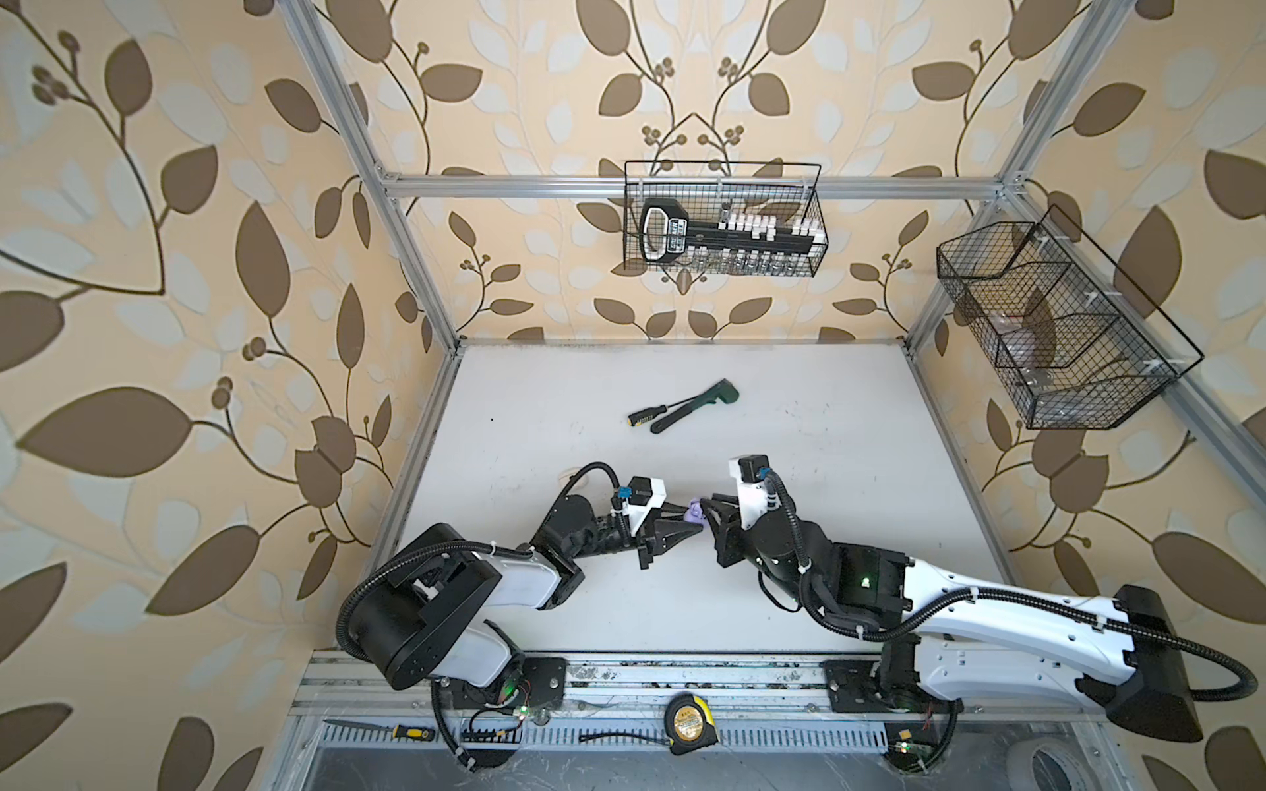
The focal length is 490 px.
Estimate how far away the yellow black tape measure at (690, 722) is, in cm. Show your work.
Edge pixels: (665, 727), (714, 716)
True size ≈ 7.1 cm
Size in pixels = √((714 - 665)² + (727 - 716)²) = 50 px
Distance from the camera = focal length · true size / size in pixels = 490 · 7.1 / 50 = 69.6 cm
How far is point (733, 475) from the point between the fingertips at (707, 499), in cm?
10.2
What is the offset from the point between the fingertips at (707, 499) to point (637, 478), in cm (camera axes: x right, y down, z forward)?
-10.2, -4.0, -5.0
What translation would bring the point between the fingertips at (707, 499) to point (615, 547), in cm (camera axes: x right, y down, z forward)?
-13.5, 6.7, -1.4
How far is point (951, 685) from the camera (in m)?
0.59
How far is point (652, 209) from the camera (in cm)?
80.9
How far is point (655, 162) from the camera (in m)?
0.91
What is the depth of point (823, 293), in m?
1.15
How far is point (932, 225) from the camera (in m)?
1.01
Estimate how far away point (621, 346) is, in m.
1.23
